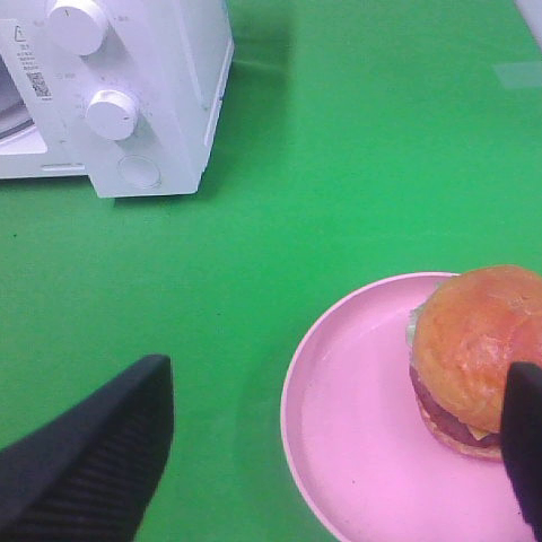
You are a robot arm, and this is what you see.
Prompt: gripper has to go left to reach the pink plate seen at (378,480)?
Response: nope

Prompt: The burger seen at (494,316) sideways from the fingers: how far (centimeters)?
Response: Taken left-right from the claw, the burger seen at (494,316) is located 8.4 centimeters to the right.

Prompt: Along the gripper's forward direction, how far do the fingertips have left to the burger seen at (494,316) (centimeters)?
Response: The burger seen at (494,316) lies ahead of the gripper tips, along the gripper axis, by 16.7 centimeters.

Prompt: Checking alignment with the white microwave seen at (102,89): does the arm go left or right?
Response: With respect to the fingers, the white microwave seen at (102,89) is located on the left.

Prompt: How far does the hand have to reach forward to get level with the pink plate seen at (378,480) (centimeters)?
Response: Moving straight along its axis, the tool tip reaches the level of the pink plate seen at (378,480) after 16.9 centimeters.

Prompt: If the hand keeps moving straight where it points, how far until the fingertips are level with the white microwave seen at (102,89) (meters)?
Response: The remaining forward travel before the fingers are even with the white microwave seen at (102,89) is 0.356 meters.

